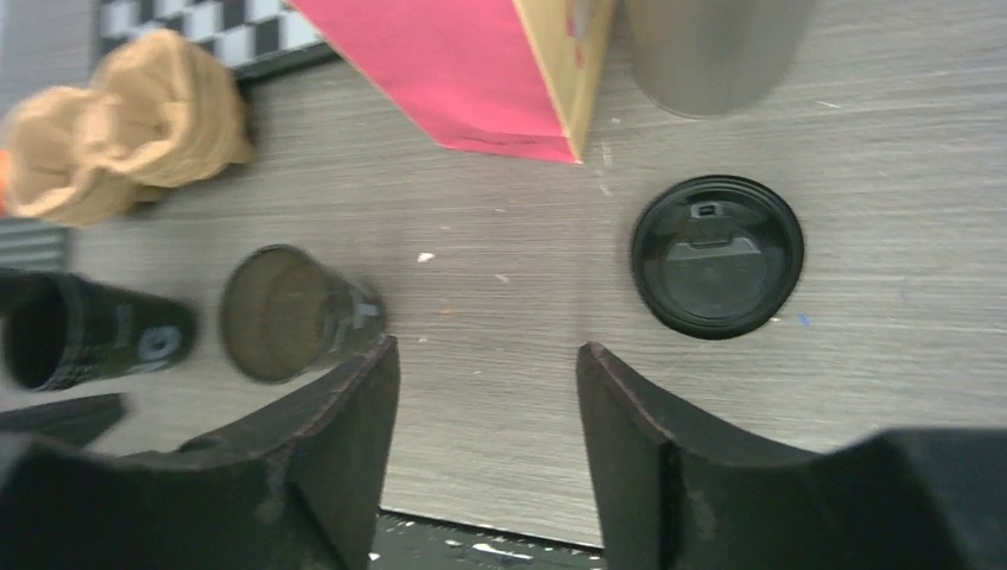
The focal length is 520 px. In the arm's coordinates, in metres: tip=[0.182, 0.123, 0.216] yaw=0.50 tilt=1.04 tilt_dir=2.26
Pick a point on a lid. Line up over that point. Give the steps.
Lid: at (719, 242)
Spot straight below the gripper: (588, 357)
Gap right in the image ≈ 0.083 m
Gap up in the image ≈ 0.065 m
Image right, in the arm's axes = (cos(yaw), sin(yaw)) = (cos(0.50), sin(0.50)) = (0.878, 0.479)
Image up, in the arm's axes = (-sin(yaw), cos(yaw)) = (-0.479, 0.878)
Move = gap right × image right + gap up × image up = 0.083 × (0.878, 0.479) + 0.065 × (-0.479, 0.878) = (0.042, 0.097) m
Target = tip + move = (0.182, 0.123) + (0.042, 0.097) = (0.224, 0.220) m
Length of the move = √(0.042² + 0.097²) = 0.106 m
Lined up before moving (within 0.02 m)? 0.106 ≥ 0.02, so no
